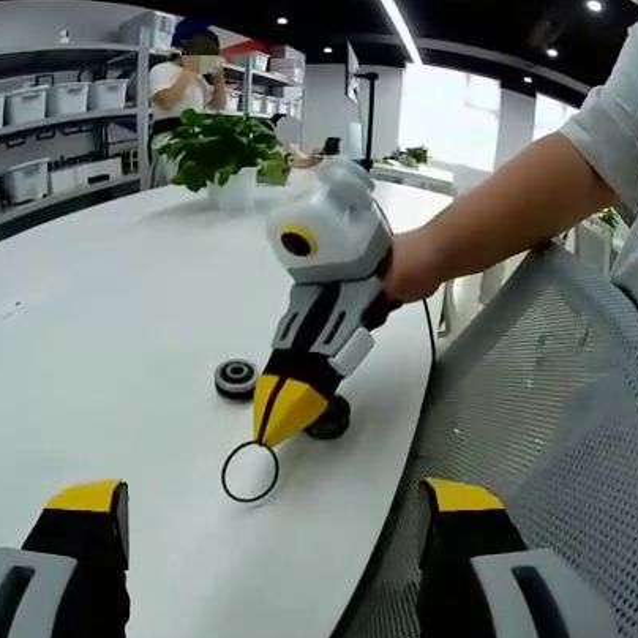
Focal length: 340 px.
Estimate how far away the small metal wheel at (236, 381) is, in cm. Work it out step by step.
Actual size ≈ 3.8 cm
Edge pixels: (236, 360), (236, 400)
Apparent size = 400 − 360 = 40 px
Distance = focal length × actual size ÷ apparent size = 340 × 3.8 ÷ 40 = 32.3 cm
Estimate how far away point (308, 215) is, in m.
0.206
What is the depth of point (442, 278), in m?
0.258
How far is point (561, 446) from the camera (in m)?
0.151
